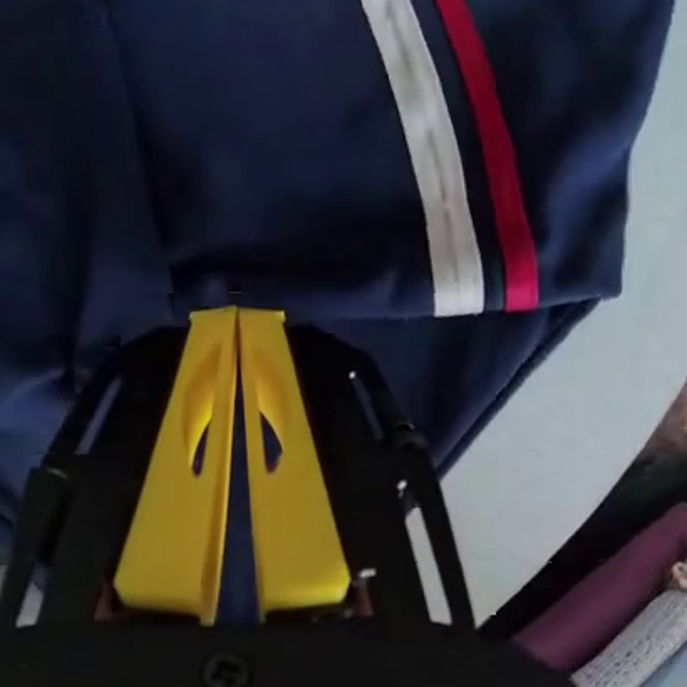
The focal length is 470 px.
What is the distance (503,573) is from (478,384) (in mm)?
118

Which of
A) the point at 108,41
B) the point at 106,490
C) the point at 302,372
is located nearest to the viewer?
the point at 106,490

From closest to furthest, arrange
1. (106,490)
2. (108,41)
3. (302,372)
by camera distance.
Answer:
(106,490), (302,372), (108,41)

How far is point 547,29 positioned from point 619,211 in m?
0.07

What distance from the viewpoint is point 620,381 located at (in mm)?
206

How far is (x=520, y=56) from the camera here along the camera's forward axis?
0.491 ft

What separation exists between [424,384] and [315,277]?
6.2cm

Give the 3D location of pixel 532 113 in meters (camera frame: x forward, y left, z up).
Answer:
(0.153, -0.071, 0.079)

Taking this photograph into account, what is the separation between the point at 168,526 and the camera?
0.07m

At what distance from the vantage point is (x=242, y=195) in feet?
0.57

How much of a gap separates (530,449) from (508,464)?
0.48 inches

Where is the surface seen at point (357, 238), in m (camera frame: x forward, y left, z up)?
(0.171, -0.006, 0.038)

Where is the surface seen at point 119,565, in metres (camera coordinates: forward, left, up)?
(0.059, 0.031, -0.033)

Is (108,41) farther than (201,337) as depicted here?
Yes

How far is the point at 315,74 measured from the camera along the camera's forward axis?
0.524 ft

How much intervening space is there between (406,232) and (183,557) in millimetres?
135

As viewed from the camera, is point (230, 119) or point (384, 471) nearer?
point (384, 471)

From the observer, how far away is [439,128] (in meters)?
0.16

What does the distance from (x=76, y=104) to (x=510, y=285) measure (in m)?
0.19

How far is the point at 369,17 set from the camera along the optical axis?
0.15 m

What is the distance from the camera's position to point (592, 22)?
141mm

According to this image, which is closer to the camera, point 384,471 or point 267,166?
point 384,471

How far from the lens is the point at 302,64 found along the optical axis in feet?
0.52
